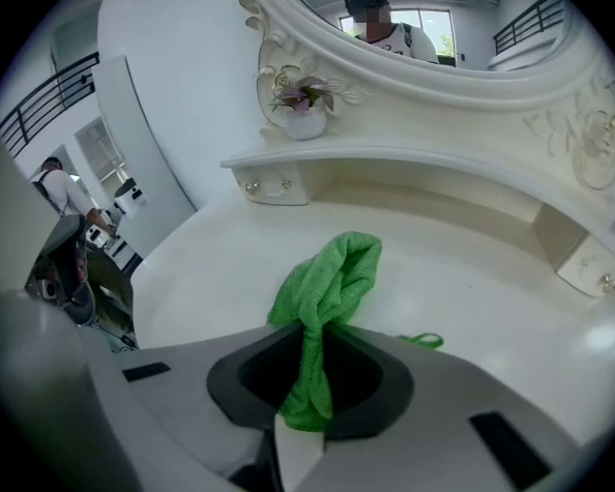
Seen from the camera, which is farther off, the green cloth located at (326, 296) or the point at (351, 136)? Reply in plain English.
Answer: It would be the point at (351, 136).
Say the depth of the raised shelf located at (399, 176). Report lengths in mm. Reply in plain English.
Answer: Close to 223 millimeters.
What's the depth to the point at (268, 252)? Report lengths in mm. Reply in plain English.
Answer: Approximately 194 millimeters.
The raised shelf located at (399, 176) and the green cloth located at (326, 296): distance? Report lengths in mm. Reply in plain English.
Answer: About 236 millimeters, straight-line.
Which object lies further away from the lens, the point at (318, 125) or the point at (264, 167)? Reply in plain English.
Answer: the point at (264, 167)
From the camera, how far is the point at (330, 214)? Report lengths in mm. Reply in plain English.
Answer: Around 216 millimeters.
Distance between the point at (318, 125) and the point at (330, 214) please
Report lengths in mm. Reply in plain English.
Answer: Roughly 128 millimeters.
